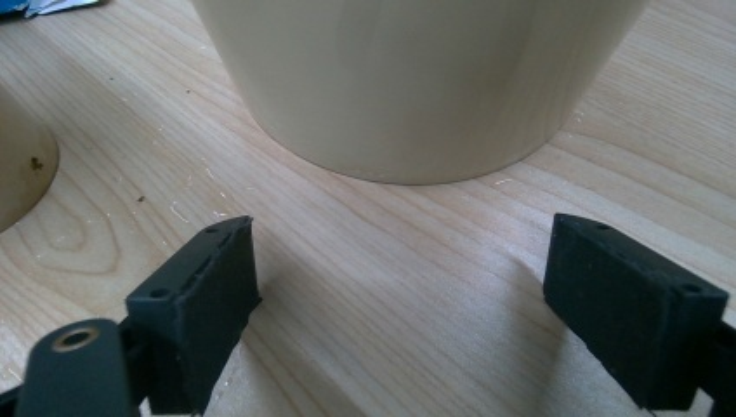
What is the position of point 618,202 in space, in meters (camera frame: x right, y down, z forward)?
(0.077, -0.002, 0.115)

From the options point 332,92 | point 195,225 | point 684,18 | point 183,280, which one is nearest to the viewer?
point 183,280

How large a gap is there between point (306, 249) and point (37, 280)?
75 millimetres

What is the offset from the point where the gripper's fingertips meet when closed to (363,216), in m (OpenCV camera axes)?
(-0.010, -0.004, 0.001)

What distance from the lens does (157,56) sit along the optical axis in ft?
0.49

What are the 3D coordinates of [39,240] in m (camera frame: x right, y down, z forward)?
(-0.097, 0.010, 0.110)

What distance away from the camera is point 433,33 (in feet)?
0.24

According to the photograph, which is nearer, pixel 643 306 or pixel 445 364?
pixel 643 306

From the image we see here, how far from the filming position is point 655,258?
0.07m

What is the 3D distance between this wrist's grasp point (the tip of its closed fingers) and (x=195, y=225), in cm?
6.0

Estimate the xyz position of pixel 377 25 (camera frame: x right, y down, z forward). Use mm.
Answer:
(2, -35, 72)

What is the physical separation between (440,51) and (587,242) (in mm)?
48

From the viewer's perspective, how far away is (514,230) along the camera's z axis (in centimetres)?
11.1

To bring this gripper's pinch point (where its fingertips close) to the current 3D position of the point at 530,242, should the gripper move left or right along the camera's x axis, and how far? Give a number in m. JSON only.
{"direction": "right", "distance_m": 0.038}

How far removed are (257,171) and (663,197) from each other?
0.418ft

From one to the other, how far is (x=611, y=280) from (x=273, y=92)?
9.0 centimetres

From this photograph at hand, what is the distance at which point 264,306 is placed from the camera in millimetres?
100

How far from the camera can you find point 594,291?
0.238ft

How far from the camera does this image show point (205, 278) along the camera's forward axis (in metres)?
0.06

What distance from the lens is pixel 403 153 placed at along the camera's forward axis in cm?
10.5

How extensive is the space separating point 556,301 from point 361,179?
64 mm

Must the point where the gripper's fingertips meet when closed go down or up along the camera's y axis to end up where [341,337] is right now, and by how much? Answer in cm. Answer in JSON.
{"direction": "down", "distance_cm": 2.7}

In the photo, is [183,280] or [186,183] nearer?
[183,280]

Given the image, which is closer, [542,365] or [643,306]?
[643,306]

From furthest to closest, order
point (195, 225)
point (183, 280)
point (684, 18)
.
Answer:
point (684, 18) > point (195, 225) > point (183, 280)

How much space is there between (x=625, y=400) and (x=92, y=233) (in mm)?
149

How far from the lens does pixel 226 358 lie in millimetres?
72
